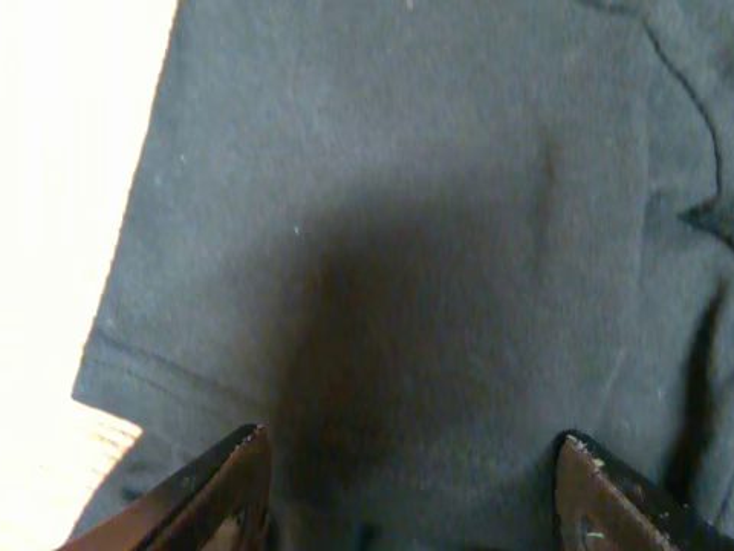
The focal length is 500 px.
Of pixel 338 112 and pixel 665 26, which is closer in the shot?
pixel 665 26

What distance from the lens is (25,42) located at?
0.189 metres

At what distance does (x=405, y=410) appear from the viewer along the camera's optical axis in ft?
0.319

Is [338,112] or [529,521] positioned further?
[338,112]

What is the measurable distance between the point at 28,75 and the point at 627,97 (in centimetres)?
19.7

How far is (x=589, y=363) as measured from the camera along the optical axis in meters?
0.090

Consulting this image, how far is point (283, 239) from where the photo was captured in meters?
0.124

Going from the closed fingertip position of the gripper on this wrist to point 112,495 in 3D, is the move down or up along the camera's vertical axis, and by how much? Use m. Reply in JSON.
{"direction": "down", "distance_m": 0.026}

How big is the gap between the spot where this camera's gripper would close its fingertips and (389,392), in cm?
1.3

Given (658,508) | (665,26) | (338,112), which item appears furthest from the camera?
(338,112)

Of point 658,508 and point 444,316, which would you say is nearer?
point 658,508

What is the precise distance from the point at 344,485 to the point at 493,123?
0.083m

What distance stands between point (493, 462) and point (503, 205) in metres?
0.050

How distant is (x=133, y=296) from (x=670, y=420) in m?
0.135

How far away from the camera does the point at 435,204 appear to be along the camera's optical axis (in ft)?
0.347

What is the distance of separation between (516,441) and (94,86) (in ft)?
0.577

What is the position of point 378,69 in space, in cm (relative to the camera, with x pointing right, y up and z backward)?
(0.3, 5.3, -12.7)

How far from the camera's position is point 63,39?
18.5 cm

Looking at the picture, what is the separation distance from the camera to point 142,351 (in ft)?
0.447

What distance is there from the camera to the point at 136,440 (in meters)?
0.143

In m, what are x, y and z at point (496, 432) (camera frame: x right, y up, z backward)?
(0.024, -0.029, -0.089)

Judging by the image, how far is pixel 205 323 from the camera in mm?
129

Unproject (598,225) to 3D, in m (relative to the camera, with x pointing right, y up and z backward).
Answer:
(0.045, 0.010, -0.093)

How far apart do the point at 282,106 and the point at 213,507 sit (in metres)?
0.102

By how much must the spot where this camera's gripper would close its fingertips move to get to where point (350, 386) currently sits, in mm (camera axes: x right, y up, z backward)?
(-12, 11, -10)

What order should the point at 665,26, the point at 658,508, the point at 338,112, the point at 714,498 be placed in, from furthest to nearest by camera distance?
1. the point at 338,112
2. the point at 665,26
3. the point at 714,498
4. the point at 658,508

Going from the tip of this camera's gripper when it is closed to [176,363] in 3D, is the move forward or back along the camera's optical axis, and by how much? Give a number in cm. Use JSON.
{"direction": "forward", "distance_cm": 3.6}
